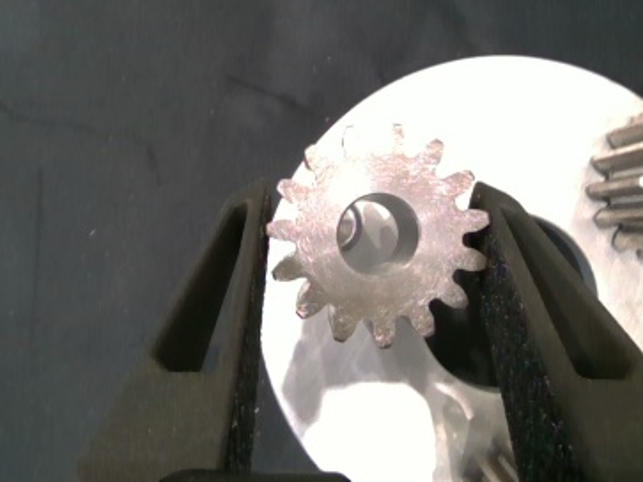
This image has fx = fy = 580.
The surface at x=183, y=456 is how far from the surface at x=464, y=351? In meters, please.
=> 0.11 meters.
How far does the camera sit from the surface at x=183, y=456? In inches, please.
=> 3 inches.
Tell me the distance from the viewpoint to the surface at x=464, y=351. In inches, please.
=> 6 inches.
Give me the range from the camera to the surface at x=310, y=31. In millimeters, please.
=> 163 millimeters.
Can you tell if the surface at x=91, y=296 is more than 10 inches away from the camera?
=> No.
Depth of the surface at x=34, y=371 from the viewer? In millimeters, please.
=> 164 millimeters.
